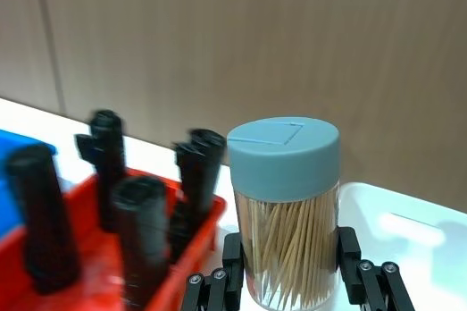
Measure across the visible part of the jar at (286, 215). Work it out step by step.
Physical size ≈ 3.9 cm
Endpoints: (237, 215), (337, 215)
Apparent size = 337 − 237 = 100 px
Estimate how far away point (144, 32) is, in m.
0.547
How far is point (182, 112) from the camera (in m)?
0.592
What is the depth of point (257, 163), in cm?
12.0
